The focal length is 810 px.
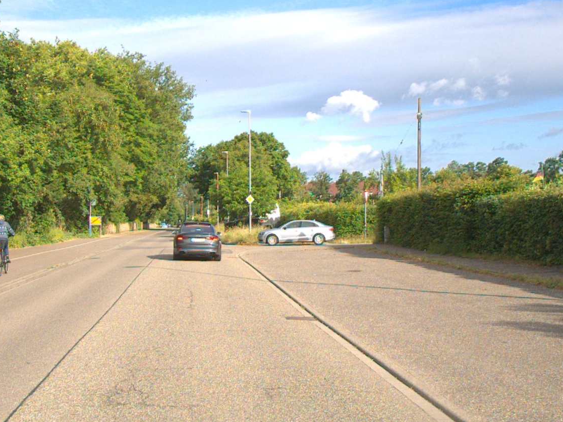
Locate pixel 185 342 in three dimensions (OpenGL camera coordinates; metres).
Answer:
(-1.27, -1.65, -10.70)

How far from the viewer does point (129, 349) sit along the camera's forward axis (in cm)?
994

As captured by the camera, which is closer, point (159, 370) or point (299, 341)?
point (159, 370)

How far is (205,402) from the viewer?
7.10 m

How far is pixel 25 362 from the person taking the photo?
922 cm

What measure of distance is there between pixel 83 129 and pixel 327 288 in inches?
2161

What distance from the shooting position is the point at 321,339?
1148 cm

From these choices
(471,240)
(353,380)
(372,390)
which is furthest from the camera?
(471,240)

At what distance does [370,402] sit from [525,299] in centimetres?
895

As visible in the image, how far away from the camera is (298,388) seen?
785 centimetres

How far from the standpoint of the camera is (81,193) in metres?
63.9

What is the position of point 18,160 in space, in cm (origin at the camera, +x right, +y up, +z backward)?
(-1318, 243, -4014)

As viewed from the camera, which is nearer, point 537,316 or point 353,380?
point 353,380

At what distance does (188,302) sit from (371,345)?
6171 millimetres

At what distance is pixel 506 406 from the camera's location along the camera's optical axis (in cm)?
706

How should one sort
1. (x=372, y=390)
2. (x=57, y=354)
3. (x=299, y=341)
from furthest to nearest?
(x=299, y=341) → (x=57, y=354) → (x=372, y=390)

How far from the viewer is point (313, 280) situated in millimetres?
21619

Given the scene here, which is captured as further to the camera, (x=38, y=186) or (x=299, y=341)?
(x=38, y=186)

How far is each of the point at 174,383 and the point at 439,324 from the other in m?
5.71

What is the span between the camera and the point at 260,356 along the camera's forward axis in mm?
9691

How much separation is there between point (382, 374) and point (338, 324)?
4.18m

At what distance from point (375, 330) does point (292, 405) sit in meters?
5.32

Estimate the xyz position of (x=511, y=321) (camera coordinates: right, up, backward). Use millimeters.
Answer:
(3497, -1605, -12704)
